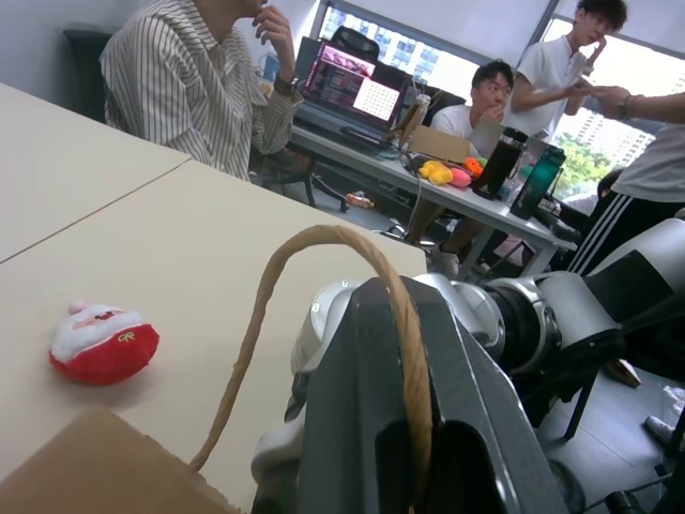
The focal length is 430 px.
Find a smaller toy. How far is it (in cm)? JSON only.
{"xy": [103, 343], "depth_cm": 27.5}
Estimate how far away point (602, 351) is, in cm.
29.5
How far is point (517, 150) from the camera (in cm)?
128.9
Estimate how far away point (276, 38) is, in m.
0.932
